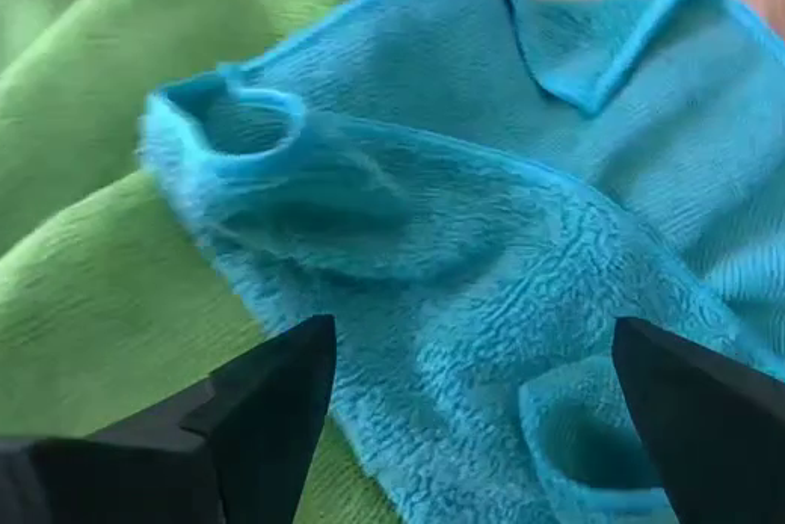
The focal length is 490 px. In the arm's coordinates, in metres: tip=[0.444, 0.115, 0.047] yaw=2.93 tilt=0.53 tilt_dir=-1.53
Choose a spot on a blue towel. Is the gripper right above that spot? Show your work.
Blue towel: pixel (556, 268)
Where the gripper would land: (485, 341)
Error right in the image: about 0.019 m
Error up in the image: about 0.018 m
Image right, in the arm's axes = (cos(yaw), sin(yaw)) = (cos(2.93), sin(2.93)) = (-0.978, 0.210)
Image up, in the arm's axes = (-sin(yaw), cos(yaw)) = (-0.210, -0.978)
Move = error right * image right + error up * image up = 0.019 * (-0.978, 0.210) + 0.018 * (-0.210, -0.978) = (-0.022, -0.014) m
Goal = tip + move = (0.444, 0.115) + (-0.022, -0.014) = (0.422, 0.101) m
Length of the move = sqrt((-0.022)^2 + (-0.014)^2) = 0.026 m
Lined up (within 0.02 m)? 0.026 >= 0.02, so no
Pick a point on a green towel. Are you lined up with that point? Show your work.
Green towel: pixel (55, 283)
Where the gripper would land: (485, 341)
Error right in the image: about -0.094 m
Error up in the image: about 0.013 m
Image right, in the arm's axes = (cos(yaw), sin(yaw)) = (cos(2.93), sin(2.93)) = (-0.978, 0.210)
Image up, in the arm's axes = (-sin(yaw), cos(yaw)) = (-0.210, -0.978)
Move = error right * image right + error up * image up = -0.094 * (-0.978, 0.210) + 0.013 * (-0.210, -0.978) = (0.089, -0.032) m
Goal = tip + move = (0.444, 0.115) + (0.089, -0.032) = (0.533, 0.083) m
Length of the move = sqrt(0.089^2 + (-0.032)^2) = 0.095 m
Lined up (within 0.02 m)? 0.095 >= 0.02, so no
